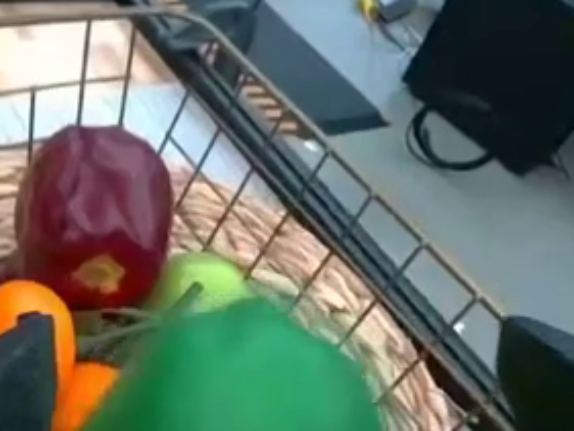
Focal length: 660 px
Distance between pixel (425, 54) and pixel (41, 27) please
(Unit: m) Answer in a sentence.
As the crow flies, pixel (425, 54) to pixel (41, 27) is 2.12 metres.
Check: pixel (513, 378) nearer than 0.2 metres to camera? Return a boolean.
True
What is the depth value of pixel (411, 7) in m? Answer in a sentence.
The distance from the camera to pixel (411, 7) comes out to 3.07 metres.
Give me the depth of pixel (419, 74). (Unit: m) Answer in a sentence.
In this image, the depth of pixel (419, 74) is roughly 2.51 metres.
